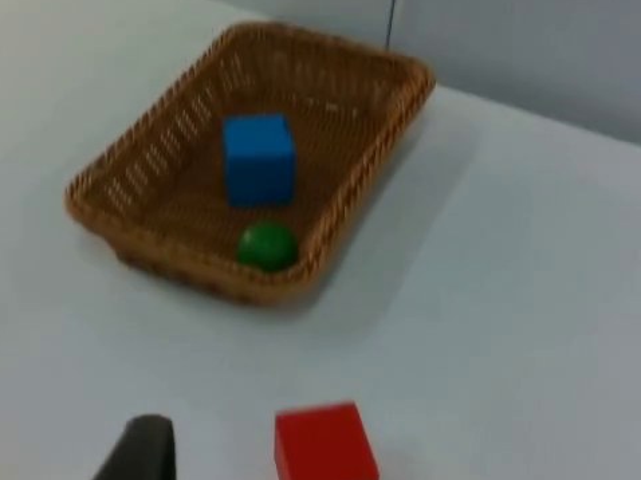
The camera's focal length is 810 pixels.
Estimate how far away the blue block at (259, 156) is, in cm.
62.1
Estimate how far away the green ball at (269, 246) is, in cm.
55.9
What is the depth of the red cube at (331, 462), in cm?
45.1
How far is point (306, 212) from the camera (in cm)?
63.9
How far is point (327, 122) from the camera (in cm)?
72.0
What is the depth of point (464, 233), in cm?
63.5
